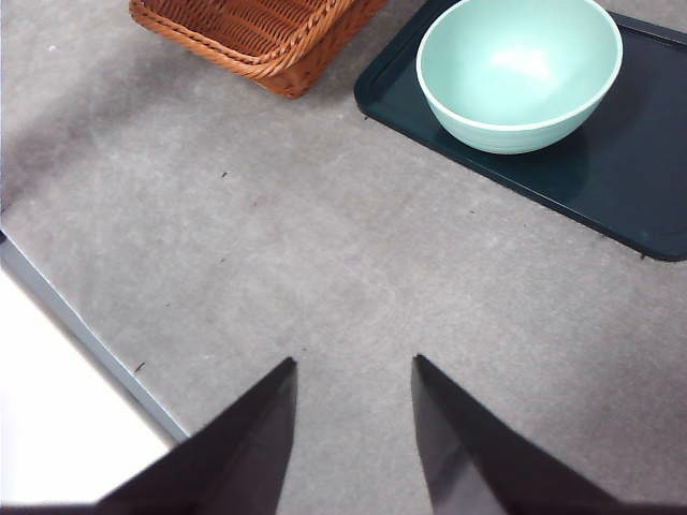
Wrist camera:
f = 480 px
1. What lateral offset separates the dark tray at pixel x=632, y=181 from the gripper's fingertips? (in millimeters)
right 176 mm
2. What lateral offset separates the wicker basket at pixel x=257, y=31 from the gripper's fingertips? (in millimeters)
left 87 mm
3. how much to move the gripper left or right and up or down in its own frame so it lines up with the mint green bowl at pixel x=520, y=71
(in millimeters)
right 122 mm and up 70 mm
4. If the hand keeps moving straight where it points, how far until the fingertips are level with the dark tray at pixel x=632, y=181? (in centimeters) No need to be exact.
approx. 20 cm
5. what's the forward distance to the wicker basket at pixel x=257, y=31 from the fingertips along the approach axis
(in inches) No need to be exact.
approx. 15 in
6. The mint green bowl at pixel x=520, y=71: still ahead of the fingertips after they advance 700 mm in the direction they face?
no
